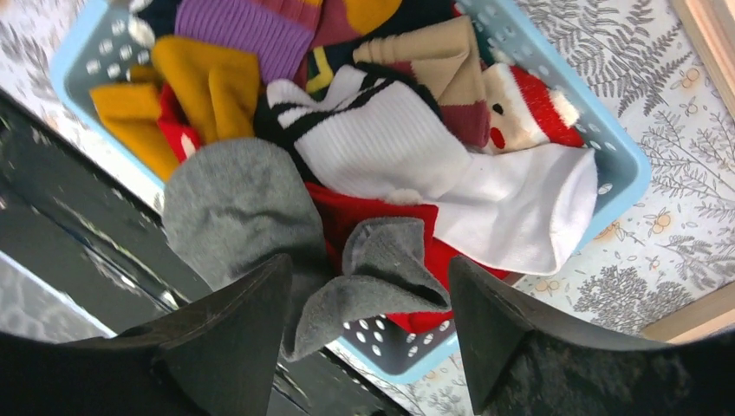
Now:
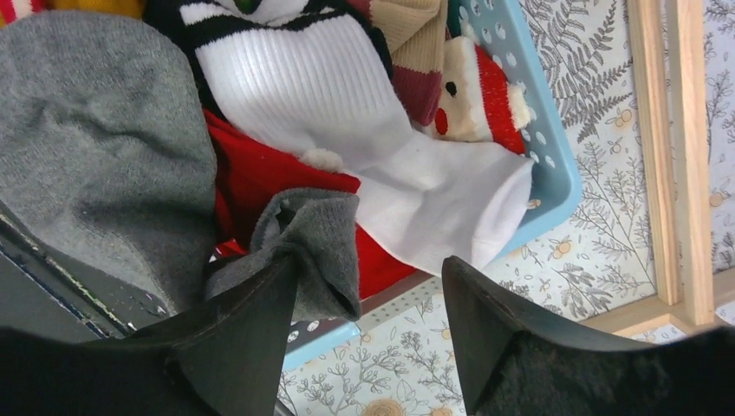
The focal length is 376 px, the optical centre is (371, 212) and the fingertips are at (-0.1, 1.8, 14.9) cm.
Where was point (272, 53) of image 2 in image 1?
[347, 129]
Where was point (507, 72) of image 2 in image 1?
[545, 80]
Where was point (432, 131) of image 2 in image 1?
[491, 148]
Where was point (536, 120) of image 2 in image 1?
[584, 114]
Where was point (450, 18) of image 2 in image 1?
[481, 52]
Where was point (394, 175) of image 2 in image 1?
[467, 194]
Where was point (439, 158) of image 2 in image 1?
[503, 170]
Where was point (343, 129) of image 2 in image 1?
[414, 169]
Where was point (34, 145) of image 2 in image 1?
[207, 232]
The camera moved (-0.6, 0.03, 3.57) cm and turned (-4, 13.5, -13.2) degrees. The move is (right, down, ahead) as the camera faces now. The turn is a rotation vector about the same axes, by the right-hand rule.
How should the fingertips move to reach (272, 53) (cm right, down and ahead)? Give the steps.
Same point in image 1: (347, 129)
Lens distortion: small
With the camera's turn undone = (347, 129) rotated by (4, -13.5, 13.2) degrees = (279, 83)
Disparity in y = 83 - 53 = 30 px
Pixels from centre = 83 - 212 = -129 px
Depth = (focal length * move down - pixels from centre * move ahead) / disparity = (376 * 0.03 - (-129) * 3.57) / 30 = (11.28 - (-460.53)) / 30 = 471.81 / 30 = 15.7 cm
Right of the camera = (x - centre x) * depth / focal length = (272 - 371) * 15.7 / 376 = -4.1 cm
Down from the camera = (y - centre y) * depth / focal length = (53 - 212) * 15.7 / 376 = -6.6 cm
From the fingertips = (right, down, depth) - fingertips = (-4.1, -6.6, 15.7) - (-0.1, 1.8, 14.9) = (-4.0, -8.4, 0.8) cm
Is that point where the fingertips would close? no
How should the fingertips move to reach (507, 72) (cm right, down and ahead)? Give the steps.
Same point in image 1: (545, 80)
Lens distortion: small
With the camera's turn undone = (545, 80) rotated by (4, -13.5, 13.2) degrees = (476, 94)
Disparity in x = 476 - 507 = -31 px
Pixels from centre = 476 - 371 = 105 px
Depth = (focal length * move right - pixels from centre * move ahead) / disparity = (376 * (-0.6) - 105 * 3.57) / (-31) = (-225.6 - 374.85) / (-31) = -600.45 / (-31) = 19.4 cm
Right of the camera = (x - centre x) * depth / focal length = (507 - 371) * 19.4 / 376 = 7.0 cm
Down from the camera = (y - centre y) * depth / focal length = (72 - 212) * 19.4 / 376 = -7.2 cm
From the fingertips = (right, down, depth) - fingertips = (7.0, -7.2, 19.4) - (-0.1, 1.8, 14.9) = (7.1, -9.0, 4.5) cm
Is that point where the fingertips would close? no
